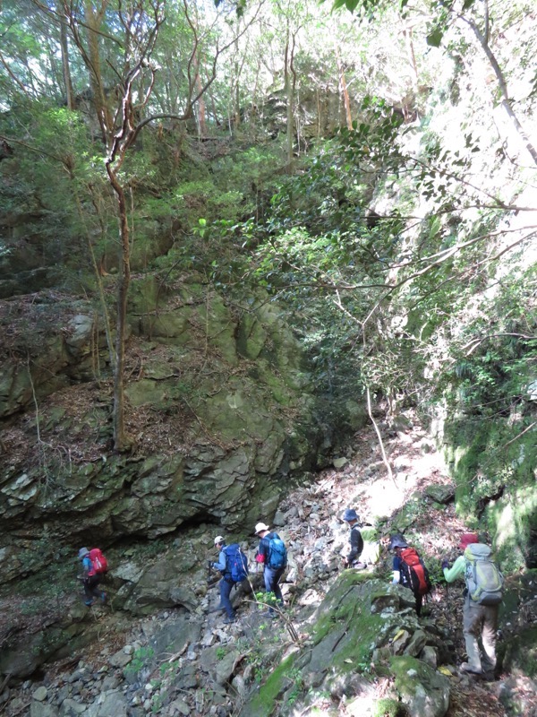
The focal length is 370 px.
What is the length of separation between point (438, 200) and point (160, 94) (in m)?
17.5

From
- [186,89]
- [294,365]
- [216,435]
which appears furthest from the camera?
[186,89]

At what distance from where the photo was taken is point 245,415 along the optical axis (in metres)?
10.0

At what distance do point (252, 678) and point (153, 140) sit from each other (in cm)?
1557

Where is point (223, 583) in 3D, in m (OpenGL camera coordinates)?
(-0.76, -3.79, -6.27)

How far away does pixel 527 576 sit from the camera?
4.66 m

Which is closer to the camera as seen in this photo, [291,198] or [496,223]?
[291,198]

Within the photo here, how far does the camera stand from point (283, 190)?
11.7ft

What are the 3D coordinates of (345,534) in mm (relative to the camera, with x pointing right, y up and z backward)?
(1558, -3540, -7457)

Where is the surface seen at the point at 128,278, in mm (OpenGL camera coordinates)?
(-2549, 1458, -6742)

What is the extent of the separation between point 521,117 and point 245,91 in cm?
1893

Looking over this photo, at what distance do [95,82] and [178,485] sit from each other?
777cm

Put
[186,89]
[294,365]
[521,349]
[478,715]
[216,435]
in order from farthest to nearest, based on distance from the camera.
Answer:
[186,89]
[294,365]
[216,435]
[521,349]
[478,715]

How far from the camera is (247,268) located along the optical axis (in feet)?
11.6

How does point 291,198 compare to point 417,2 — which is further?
point 417,2

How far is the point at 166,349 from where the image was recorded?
10516 mm

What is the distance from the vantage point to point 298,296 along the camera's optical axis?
500 cm

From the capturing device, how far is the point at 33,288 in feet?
33.2

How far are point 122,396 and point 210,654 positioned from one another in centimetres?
487

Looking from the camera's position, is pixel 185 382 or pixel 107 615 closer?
pixel 107 615

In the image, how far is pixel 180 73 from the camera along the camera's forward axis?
15.9 meters

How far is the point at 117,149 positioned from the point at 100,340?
568 cm

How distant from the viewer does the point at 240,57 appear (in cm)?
1969
